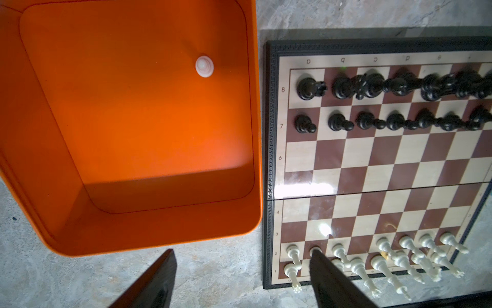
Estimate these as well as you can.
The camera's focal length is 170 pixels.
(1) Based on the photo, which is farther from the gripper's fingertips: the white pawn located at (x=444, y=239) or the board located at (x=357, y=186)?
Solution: white pawn
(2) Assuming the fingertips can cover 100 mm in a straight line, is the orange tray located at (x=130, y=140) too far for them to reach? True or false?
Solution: True.
